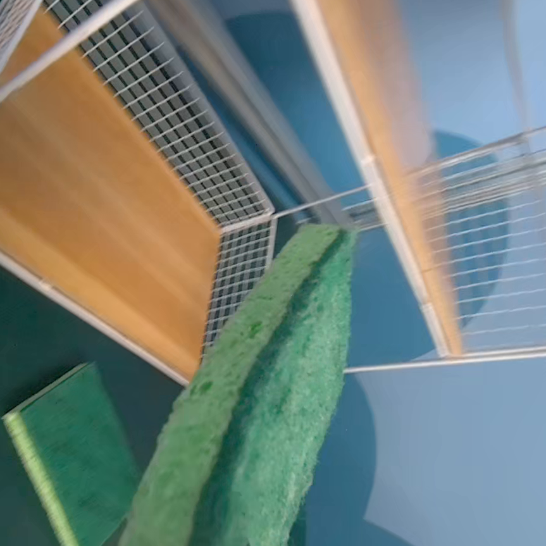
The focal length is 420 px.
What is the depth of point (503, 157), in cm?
60.4
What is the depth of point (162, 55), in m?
0.38
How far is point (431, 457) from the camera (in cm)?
59.2
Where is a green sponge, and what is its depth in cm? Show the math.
Position in the image: (65, 429)
Edges: (46, 387), (113, 532)
Apparent size = sqrt((113 - 46)^2 + (532 - 387)^2) = 160 px
Actual size: about 11.7 cm
Depth = focal length * actual size / apparent size = 420 * 11.7 / 160 = 30.7 cm
